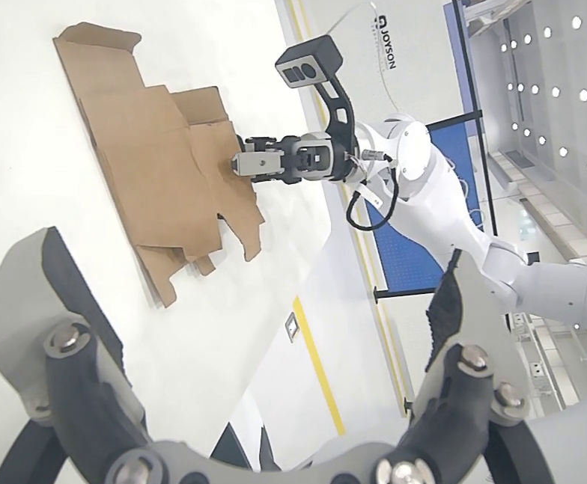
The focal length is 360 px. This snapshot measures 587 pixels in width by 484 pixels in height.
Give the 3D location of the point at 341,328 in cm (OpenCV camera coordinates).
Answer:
(32.9, 59.9, 251.8)

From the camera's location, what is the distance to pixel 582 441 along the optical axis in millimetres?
334

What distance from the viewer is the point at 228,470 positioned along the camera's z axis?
0.060 metres

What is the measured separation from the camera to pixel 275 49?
2.113 ft

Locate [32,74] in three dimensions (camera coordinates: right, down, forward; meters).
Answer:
(-0.172, -0.111, 0.219)

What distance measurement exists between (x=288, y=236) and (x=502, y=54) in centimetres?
705.4

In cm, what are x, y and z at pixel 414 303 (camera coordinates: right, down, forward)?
(117.6, 59.8, 354.8)

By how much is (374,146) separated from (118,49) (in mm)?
283

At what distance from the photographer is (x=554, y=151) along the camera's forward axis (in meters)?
6.191

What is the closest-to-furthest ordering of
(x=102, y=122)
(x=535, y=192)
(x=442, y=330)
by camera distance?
(x=442, y=330), (x=102, y=122), (x=535, y=192)

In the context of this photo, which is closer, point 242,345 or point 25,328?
point 25,328

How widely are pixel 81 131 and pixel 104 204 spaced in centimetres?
5.6

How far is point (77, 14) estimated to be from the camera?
25.7cm

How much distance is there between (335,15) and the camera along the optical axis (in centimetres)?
277.8

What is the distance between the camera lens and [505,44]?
582.2cm

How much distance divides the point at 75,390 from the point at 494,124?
297.07 inches

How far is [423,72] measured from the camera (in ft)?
8.794

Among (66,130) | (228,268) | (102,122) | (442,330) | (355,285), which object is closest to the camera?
(442,330)

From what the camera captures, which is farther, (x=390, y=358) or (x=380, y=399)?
(x=390, y=358)

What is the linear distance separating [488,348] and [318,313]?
2169mm

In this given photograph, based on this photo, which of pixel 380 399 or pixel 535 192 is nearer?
pixel 380 399

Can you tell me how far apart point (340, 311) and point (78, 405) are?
2.585 m

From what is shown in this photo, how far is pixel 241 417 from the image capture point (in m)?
0.787
